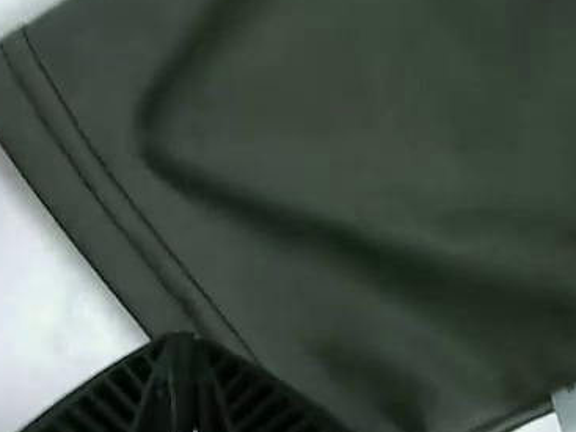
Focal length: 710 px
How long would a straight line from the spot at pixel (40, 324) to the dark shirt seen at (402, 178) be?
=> 10.9 cm
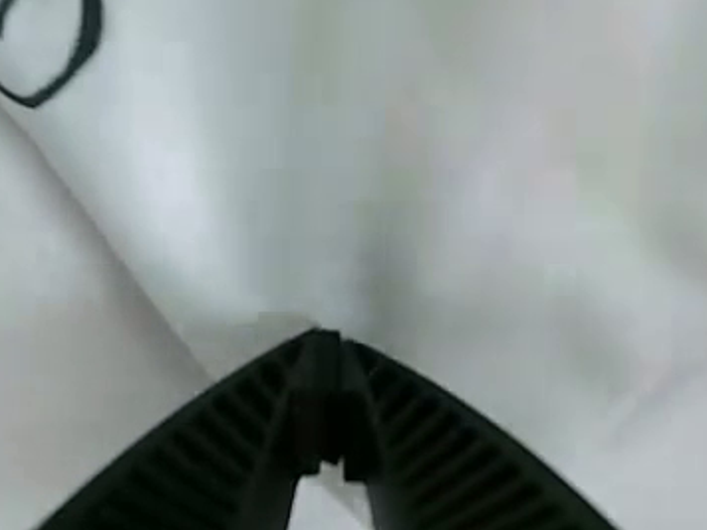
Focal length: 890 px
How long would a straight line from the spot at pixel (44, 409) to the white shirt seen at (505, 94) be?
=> 9.6 cm
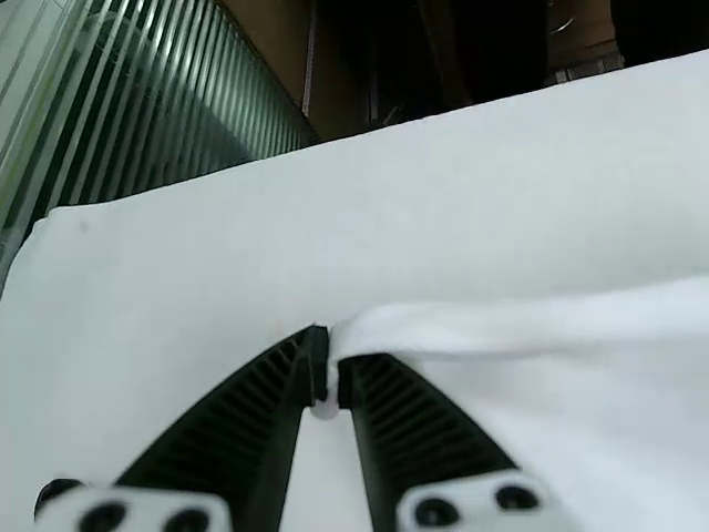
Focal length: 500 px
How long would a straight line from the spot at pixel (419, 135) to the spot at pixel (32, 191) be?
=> 47.2 cm
